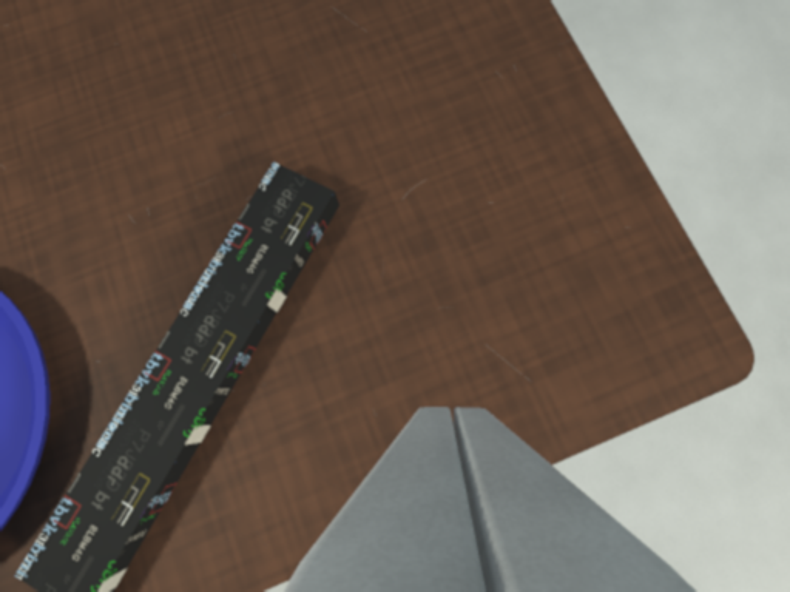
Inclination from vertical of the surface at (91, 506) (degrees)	90
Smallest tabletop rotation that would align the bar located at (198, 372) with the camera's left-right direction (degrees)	62
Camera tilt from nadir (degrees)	13
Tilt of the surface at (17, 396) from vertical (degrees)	90
